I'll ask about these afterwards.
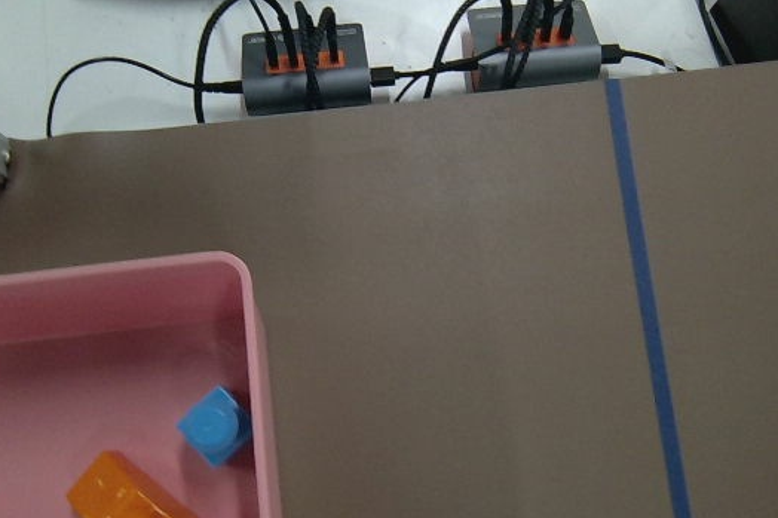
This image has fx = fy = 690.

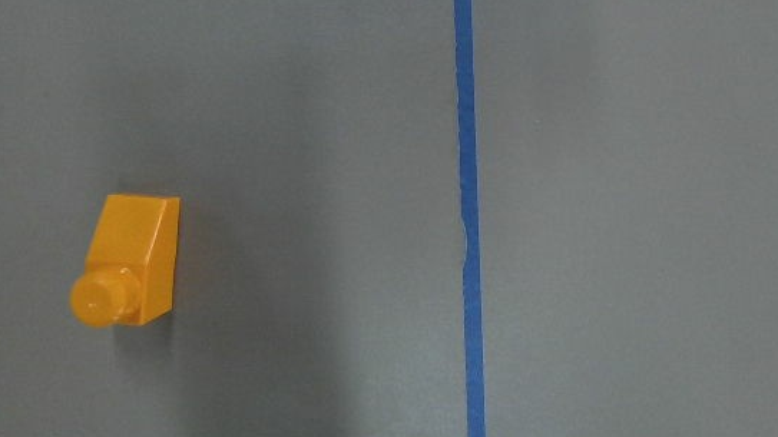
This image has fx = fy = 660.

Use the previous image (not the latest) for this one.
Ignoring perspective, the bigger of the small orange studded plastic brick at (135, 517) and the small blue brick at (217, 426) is the small orange studded plastic brick.
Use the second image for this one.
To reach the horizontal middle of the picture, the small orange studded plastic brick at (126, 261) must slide right.
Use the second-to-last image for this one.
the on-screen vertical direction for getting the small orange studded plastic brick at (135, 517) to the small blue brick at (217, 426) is up
